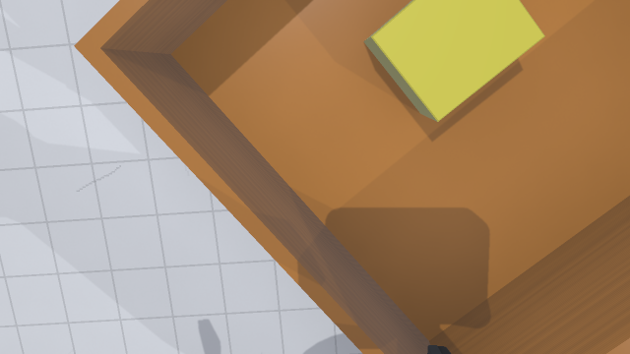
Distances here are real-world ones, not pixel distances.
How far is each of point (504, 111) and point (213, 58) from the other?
0.347 ft

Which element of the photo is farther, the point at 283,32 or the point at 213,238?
the point at 213,238

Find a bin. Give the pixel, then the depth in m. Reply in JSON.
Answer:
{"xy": [398, 183], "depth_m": 0.175}

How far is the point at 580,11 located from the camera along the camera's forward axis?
16.0 centimetres

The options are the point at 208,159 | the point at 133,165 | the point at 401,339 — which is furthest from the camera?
the point at 133,165

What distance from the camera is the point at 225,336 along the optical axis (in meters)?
0.194

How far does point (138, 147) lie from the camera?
0.581 ft

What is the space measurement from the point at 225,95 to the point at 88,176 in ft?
0.207

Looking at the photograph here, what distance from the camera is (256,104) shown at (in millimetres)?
170

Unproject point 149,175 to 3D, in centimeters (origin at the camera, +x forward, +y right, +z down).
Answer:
(17.9, -6.3, -0.1)

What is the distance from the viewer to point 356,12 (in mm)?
162

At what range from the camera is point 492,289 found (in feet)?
0.605

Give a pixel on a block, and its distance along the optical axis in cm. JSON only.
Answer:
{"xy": [451, 48], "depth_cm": 13.8}

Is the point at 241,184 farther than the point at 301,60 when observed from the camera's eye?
No

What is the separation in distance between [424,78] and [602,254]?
89mm

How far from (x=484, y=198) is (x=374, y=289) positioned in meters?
0.054

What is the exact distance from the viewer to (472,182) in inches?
6.88

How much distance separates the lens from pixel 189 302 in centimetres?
19.1

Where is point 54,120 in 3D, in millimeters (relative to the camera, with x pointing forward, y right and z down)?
(175, -97, -21)
